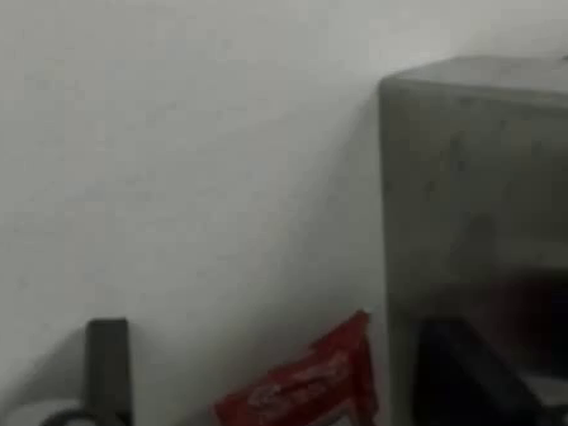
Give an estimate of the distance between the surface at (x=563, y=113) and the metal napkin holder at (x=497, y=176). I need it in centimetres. Roughly 1.8 centimetres.
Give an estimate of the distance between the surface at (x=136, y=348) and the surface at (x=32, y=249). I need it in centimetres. Roughly 2.9 centimetres.
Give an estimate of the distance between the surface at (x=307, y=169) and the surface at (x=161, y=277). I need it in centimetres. Roughly 3.6 centimetres.
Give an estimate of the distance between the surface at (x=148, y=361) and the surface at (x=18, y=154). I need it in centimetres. Roughly 4.8 centimetres.
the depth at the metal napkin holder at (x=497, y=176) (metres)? Roughly 0.168 metres from the viewpoint.
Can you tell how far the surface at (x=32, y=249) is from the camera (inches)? The depth is 5.9 inches.
